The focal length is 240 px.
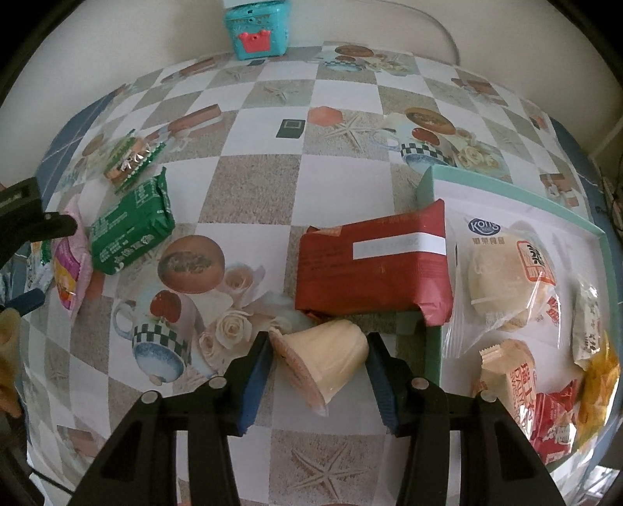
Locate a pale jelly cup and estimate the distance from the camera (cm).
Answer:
(324, 356), 9.3 cm

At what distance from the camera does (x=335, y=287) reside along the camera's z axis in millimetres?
104

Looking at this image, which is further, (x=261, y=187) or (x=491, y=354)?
(x=261, y=187)

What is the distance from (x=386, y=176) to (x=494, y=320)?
0.116 m

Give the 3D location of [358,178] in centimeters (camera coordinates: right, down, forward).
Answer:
(2.9, -6.5, 15.2)

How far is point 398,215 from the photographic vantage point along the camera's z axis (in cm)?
9.7

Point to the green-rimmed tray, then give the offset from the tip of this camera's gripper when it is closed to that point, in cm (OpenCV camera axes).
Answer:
(505, 187), offset (13.5, -10.0, -0.5)

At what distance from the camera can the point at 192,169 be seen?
0.157 metres

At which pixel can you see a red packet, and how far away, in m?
(373,269), 0.096 m

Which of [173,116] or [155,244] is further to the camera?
[173,116]

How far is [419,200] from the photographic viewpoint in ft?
0.455

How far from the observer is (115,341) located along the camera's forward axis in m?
0.122

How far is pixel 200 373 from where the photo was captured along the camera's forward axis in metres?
0.120

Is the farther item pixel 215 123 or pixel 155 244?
pixel 215 123

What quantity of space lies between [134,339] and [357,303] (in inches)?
5.73

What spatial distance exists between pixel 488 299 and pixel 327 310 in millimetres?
78

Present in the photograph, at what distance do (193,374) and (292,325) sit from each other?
0.223 ft

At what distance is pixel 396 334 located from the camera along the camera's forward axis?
0.126 metres

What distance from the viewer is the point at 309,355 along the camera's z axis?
0.093 meters

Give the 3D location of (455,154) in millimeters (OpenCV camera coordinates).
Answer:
(120, -103, 161)
